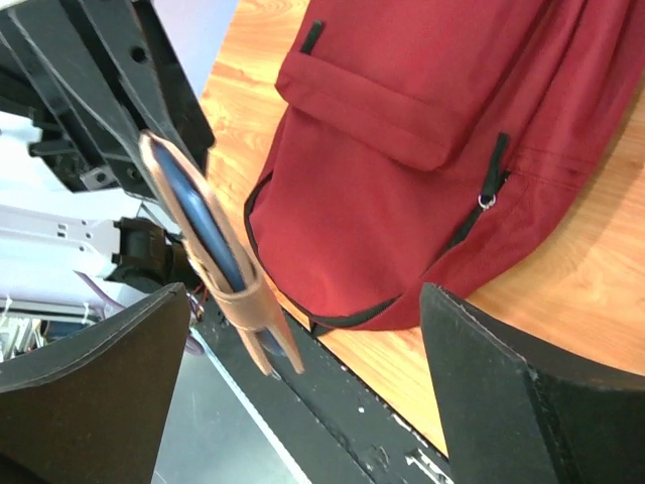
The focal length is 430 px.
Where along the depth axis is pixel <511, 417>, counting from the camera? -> ~8.3 centimetres
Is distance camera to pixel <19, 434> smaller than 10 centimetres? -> yes
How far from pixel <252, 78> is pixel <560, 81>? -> ~49.8 centimetres
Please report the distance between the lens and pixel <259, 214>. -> ~45.3 centimetres
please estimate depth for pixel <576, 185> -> ~28.8 centimetres
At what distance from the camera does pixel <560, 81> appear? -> ~29.1 centimetres
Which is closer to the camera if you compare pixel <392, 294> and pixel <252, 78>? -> pixel <392, 294>
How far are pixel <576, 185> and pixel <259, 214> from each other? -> ~28.6 centimetres
